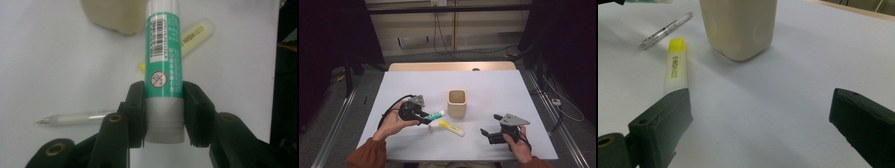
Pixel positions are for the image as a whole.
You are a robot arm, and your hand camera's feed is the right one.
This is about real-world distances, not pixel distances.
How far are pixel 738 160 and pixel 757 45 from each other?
0.142 m

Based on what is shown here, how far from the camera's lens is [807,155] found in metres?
0.125

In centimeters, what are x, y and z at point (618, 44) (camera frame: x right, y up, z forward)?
(-21.7, 6.8, 25.7)

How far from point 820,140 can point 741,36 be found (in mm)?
136

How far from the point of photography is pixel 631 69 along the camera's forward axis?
0.209 meters

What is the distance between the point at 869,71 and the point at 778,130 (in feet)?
0.499

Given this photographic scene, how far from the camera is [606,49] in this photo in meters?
0.245

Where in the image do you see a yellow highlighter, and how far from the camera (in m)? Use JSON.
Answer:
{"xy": [676, 69], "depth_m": 0.184}

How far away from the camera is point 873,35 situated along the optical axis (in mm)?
261

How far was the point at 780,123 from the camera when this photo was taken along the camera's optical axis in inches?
5.78

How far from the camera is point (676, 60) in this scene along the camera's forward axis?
0.197 meters

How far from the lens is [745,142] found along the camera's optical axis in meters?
0.134

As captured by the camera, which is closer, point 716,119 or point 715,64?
point 716,119

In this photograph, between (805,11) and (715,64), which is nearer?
(715,64)

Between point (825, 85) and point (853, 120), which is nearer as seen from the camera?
point (853, 120)

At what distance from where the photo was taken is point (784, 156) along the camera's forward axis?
126 millimetres

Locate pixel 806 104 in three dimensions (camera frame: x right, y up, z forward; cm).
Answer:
(6.4, -2.2, 16.1)

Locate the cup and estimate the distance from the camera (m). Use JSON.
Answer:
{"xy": [738, 26], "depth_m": 0.171}

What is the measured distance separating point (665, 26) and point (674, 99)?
283 millimetres
